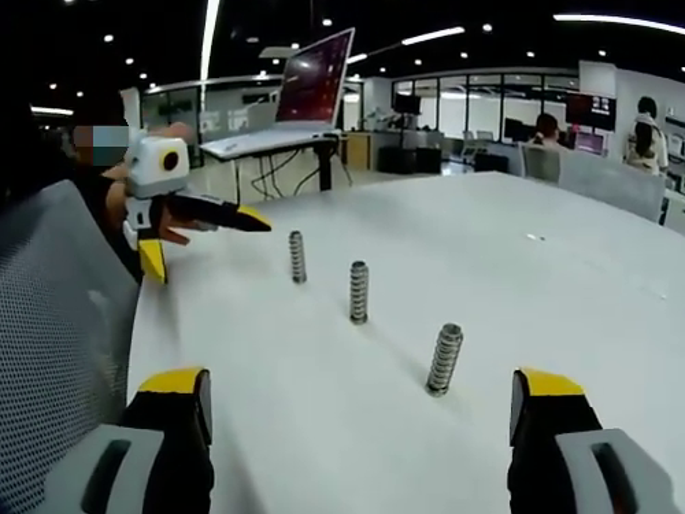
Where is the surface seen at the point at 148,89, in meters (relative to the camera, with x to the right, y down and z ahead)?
(-3.960, -3.310, 4.152)

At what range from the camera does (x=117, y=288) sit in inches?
10.97

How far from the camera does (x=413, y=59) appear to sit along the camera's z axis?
4.98 metres

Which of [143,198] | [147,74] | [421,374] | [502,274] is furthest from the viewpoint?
[147,74]

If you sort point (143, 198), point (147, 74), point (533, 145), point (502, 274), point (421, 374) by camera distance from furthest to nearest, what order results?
1. point (147, 74)
2. point (533, 145)
3. point (502, 274)
4. point (143, 198)
5. point (421, 374)

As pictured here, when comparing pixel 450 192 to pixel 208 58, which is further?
pixel 208 58

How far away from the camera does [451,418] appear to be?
16.0 cm

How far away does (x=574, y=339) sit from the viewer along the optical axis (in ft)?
0.67

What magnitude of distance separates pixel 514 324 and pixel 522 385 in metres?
0.20

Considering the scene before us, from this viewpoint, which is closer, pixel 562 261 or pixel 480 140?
pixel 562 261

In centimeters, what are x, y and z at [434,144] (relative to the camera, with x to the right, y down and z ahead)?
(178.7, -217.5, 513.4)

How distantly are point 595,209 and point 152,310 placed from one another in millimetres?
1072

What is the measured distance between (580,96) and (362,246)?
335.7 centimetres

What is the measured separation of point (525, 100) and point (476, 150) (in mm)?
1525

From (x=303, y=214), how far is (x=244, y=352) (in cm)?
37.7

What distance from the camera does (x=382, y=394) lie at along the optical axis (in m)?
0.19

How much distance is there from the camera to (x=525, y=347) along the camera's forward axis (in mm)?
209

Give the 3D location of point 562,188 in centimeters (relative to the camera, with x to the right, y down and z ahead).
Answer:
(88.5, -26.9, 90.0)

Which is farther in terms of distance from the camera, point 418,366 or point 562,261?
point 562,261

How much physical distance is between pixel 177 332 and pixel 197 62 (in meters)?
5.79

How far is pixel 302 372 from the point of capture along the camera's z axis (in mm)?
208

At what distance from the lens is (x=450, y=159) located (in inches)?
204.79

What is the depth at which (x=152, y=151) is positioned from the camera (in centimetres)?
25.2
